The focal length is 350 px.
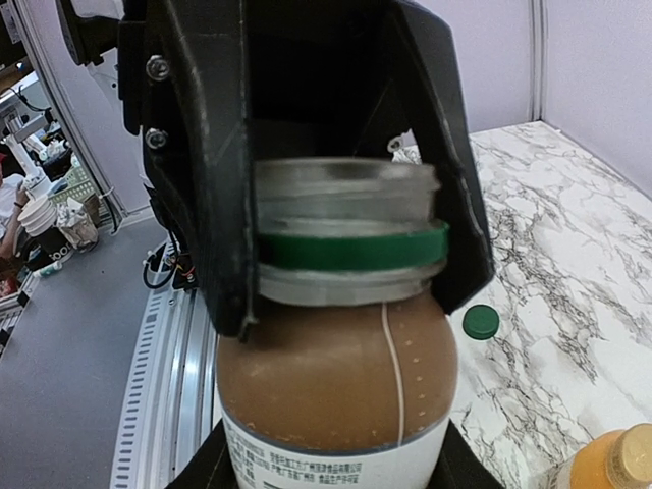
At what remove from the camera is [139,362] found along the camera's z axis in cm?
40.7

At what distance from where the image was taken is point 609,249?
1.180 ft

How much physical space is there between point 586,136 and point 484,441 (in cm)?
65.3

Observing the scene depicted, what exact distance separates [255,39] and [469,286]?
3.21 inches

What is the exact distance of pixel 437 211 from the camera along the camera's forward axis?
7.0 cm

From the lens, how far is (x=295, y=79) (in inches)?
3.95

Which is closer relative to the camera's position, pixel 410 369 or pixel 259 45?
pixel 410 369

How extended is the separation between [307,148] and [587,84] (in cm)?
72.3

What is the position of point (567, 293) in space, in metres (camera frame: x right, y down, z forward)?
(0.292, 0.060, 0.335)

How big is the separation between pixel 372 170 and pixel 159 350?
0.451 metres

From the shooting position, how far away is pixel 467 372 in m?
0.306

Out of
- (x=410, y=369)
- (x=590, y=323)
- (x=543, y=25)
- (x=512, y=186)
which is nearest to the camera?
(x=410, y=369)

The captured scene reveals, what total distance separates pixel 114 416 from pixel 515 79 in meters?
0.967

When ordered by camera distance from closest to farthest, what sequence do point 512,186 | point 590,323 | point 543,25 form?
point 590,323, point 512,186, point 543,25

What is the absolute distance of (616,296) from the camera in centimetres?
30.8

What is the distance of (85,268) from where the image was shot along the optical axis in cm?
61.8

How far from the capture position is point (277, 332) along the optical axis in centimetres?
5.4

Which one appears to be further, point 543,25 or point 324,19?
point 543,25

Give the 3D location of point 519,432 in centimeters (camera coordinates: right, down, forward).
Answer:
(17.9, 16.9, 24.5)

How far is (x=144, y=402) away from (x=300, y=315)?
0.406 meters

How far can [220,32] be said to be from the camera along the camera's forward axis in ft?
0.177

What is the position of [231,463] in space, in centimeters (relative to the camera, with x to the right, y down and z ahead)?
(-1.8, 4.7, 6.3)

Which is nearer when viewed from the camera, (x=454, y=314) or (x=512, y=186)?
(x=454, y=314)
